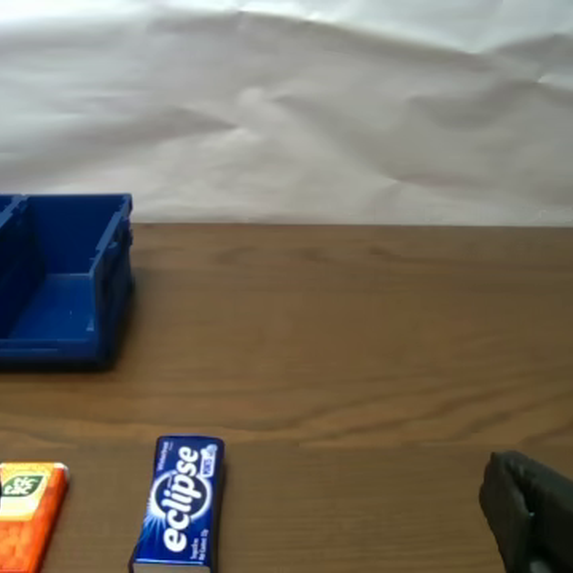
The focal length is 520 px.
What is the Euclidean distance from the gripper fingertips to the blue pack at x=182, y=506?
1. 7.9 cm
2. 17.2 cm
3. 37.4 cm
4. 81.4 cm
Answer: 2.
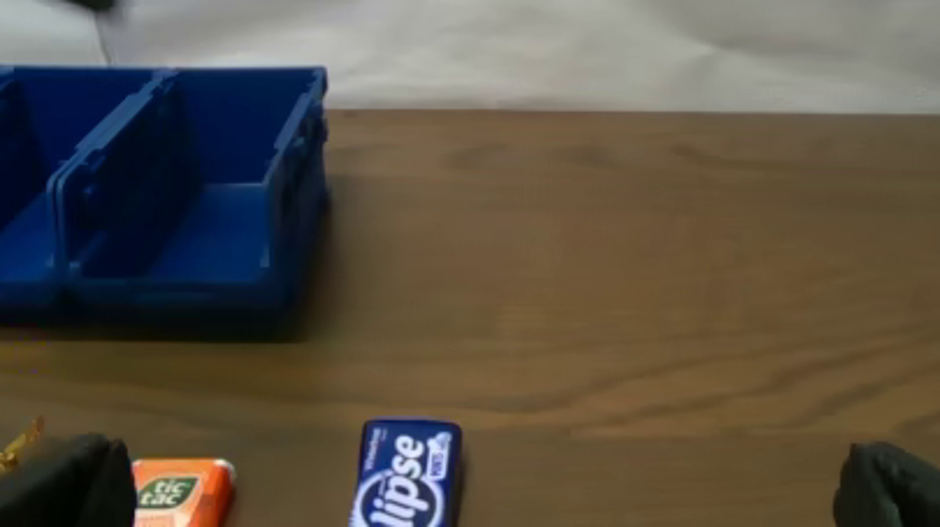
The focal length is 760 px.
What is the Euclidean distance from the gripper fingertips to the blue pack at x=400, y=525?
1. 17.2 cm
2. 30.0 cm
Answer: 1.
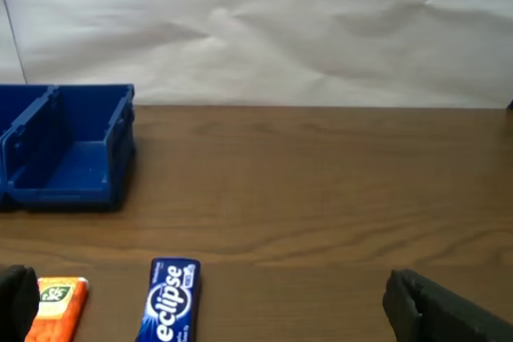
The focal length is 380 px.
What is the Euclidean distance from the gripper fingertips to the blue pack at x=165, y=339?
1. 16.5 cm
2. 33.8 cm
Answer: 1.
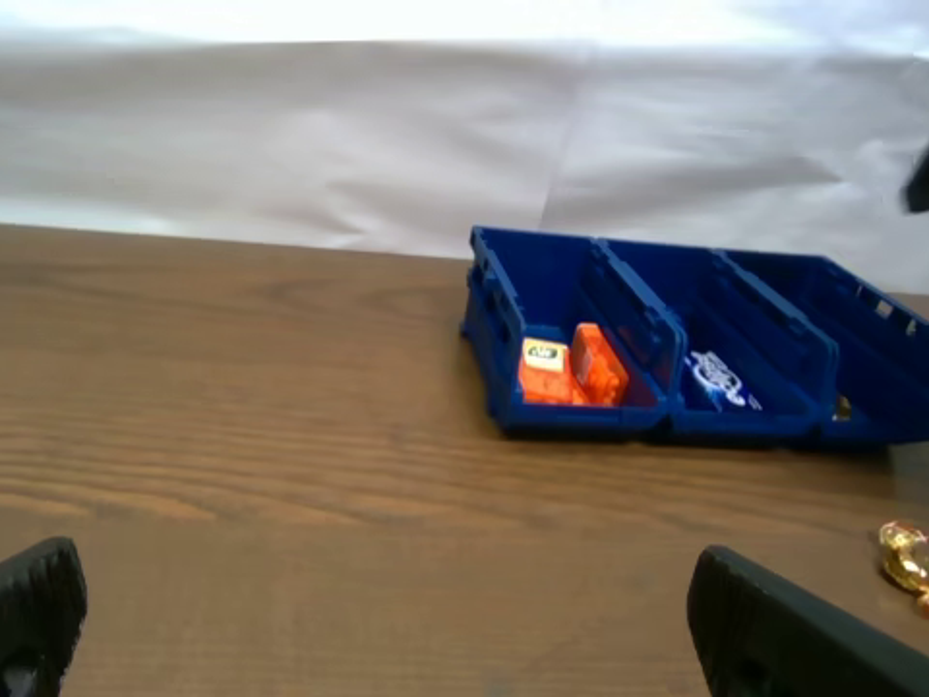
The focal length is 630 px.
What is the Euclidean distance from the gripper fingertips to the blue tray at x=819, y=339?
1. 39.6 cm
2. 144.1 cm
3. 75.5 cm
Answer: 1.
